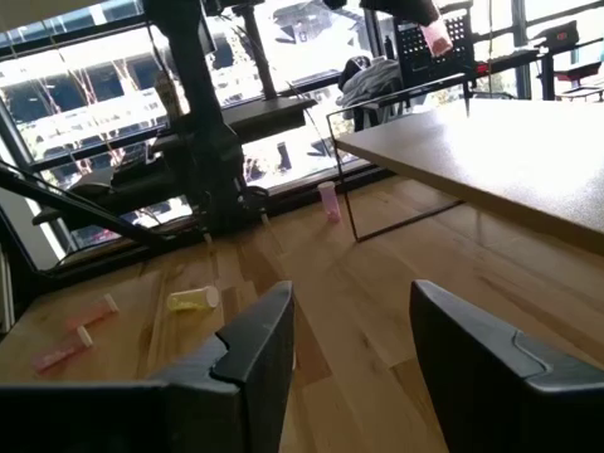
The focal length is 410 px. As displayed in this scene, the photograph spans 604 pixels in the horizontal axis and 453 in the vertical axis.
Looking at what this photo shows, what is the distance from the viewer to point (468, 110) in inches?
17.94

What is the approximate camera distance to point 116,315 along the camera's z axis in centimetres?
56.6

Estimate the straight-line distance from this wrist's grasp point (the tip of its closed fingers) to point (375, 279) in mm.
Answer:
366

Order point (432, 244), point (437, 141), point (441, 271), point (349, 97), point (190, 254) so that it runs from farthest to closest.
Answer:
point (349, 97)
point (190, 254)
point (432, 244)
point (441, 271)
point (437, 141)

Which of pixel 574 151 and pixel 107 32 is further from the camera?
pixel 107 32

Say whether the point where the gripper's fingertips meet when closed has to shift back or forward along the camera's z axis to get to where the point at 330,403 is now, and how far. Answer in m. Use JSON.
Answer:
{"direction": "forward", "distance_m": 0.211}

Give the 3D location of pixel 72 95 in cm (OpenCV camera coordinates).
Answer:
(-182.4, -104.8, 330.2)

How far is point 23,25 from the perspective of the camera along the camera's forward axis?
310.5 centimetres

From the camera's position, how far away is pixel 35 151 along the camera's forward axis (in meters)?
3.38

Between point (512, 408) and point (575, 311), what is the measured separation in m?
0.35

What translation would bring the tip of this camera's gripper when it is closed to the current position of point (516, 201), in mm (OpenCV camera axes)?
(105, -32, 115)

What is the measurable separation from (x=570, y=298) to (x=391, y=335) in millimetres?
163

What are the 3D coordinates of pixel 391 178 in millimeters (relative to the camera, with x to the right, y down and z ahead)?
(175, -94, 785)

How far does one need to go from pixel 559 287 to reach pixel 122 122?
11.930 ft

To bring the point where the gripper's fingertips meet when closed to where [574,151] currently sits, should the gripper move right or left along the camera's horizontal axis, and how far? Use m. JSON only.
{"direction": "right", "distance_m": 0.173}

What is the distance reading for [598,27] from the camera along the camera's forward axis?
150.12 inches

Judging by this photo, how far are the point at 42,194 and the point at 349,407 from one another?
61.2cm

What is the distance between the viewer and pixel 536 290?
0.38 m

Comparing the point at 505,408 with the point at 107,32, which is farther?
the point at 107,32

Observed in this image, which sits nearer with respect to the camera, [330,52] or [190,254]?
[190,254]

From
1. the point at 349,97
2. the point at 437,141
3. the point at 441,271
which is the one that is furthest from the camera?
the point at 349,97

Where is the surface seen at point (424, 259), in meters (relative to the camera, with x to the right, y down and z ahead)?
(0.145, 0.039, 0.474)

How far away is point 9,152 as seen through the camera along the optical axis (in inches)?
128.38

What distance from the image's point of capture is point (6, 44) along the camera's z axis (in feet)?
10.26

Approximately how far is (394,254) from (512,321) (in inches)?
7.07

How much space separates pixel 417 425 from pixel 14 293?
0.69 meters

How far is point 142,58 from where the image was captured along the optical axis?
3.33 m
